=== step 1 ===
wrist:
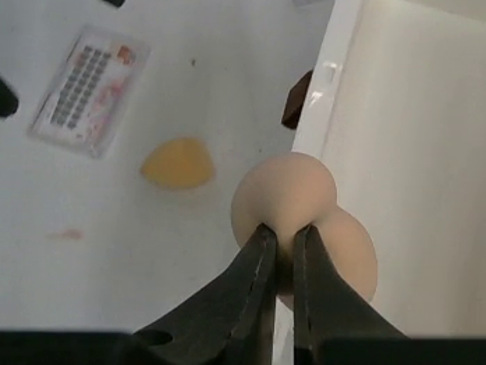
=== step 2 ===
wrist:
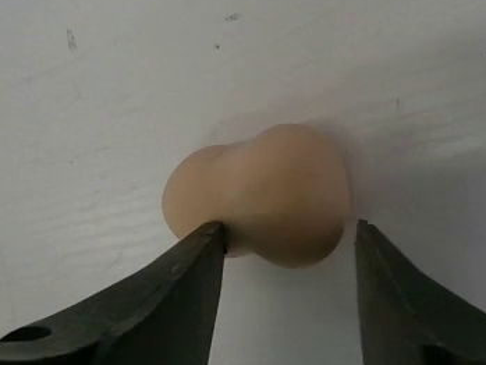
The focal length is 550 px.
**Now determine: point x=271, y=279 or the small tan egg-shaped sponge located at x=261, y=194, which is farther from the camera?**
point x=271, y=279

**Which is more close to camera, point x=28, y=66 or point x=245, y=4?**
point x=245, y=4

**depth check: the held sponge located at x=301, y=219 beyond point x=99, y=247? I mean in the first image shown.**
no

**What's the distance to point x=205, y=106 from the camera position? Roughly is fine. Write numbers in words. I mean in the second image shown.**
eighteen centimetres

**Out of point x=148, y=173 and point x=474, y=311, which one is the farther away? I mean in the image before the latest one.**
point x=148, y=173

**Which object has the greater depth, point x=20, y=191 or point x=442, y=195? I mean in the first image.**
point x=20, y=191

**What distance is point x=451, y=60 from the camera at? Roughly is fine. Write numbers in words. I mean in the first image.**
thirty-four centimetres

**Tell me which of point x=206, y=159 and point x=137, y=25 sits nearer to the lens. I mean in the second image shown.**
point x=206, y=159

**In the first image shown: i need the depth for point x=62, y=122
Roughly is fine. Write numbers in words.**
forty-nine centimetres

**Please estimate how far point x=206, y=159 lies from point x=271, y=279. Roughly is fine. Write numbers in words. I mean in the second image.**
five centimetres

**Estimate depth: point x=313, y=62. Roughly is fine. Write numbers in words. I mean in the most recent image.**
sixteen centimetres

